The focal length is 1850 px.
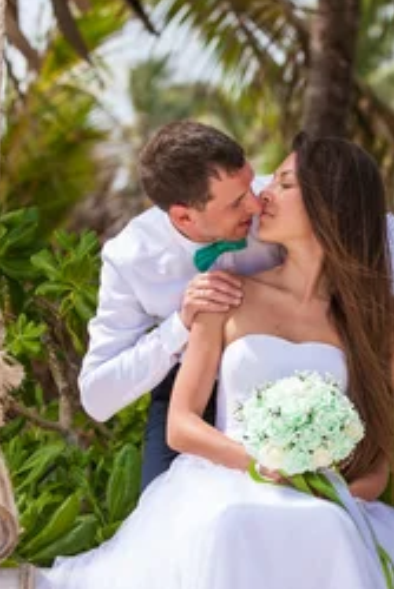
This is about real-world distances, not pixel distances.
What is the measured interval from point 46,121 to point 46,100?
0.70 ft

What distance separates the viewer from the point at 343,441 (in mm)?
3913

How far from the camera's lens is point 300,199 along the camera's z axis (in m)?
4.28

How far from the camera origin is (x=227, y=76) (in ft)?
41.3

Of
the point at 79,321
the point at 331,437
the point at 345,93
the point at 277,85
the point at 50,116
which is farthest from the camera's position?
the point at 50,116

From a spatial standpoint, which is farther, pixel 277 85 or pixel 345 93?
pixel 277 85

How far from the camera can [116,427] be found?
216 inches

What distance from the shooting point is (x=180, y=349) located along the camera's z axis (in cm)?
434

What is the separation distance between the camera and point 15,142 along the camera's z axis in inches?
610

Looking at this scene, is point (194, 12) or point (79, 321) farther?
point (194, 12)

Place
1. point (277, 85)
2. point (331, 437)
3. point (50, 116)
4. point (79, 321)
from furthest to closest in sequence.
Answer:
point (50, 116) → point (277, 85) → point (79, 321) → point (331, 437)

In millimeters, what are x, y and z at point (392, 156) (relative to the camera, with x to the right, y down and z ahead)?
(1353, -953, 12759)

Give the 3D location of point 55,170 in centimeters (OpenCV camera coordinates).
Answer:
(-121, -106, 1583)

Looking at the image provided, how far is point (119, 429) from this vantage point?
5.48 meters

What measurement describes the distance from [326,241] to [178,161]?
39 cm

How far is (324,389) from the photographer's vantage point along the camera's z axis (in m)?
3.93

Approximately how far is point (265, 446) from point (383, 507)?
17.7 inches

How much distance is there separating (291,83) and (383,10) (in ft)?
79.5

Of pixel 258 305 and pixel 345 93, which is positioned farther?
pixel 345 93

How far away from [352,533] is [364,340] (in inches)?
22.3

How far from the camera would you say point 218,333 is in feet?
13.7

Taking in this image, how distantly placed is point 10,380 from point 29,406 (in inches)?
69.0

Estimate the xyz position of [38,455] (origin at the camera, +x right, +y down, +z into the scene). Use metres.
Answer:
(-0.44, 0.44, 5.08)
